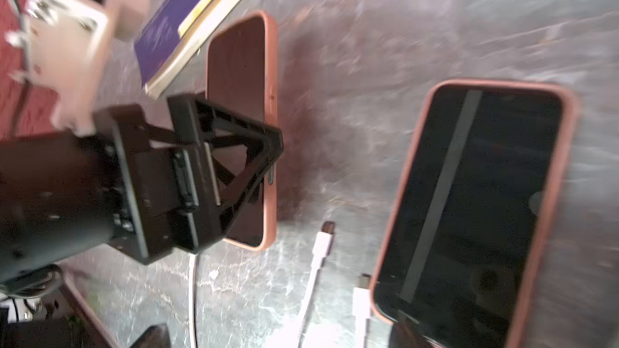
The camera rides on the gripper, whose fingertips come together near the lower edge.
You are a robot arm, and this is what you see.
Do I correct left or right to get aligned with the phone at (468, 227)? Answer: right
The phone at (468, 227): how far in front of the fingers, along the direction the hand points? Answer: 8.4 centimeters
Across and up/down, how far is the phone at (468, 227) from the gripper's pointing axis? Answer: 11.1 centimeters to the right / 2.0 centimeters down
